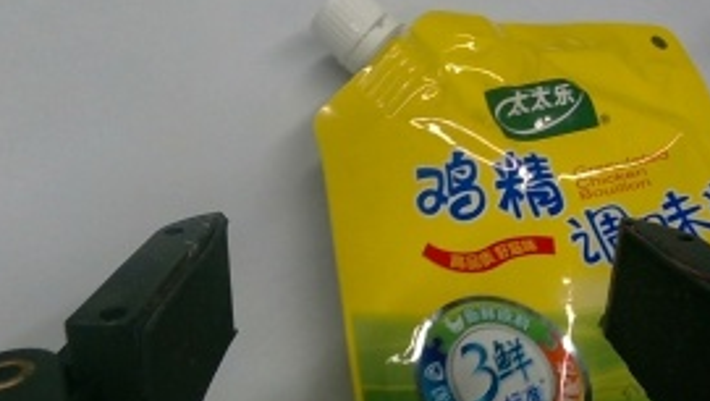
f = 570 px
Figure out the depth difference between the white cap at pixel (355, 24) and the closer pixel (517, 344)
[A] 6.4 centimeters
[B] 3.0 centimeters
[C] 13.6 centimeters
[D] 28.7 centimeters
[B]
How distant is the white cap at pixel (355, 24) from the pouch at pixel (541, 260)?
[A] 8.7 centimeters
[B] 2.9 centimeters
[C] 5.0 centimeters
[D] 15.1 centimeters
[A]
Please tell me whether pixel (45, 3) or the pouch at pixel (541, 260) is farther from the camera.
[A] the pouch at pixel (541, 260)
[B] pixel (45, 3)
[B]
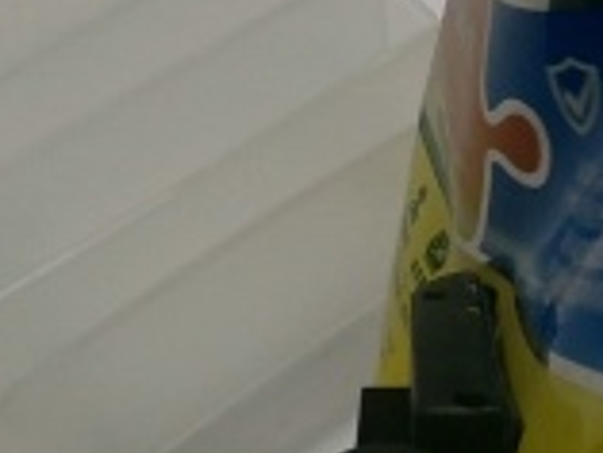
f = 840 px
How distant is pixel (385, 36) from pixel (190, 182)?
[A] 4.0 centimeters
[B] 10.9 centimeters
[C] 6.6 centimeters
[C]
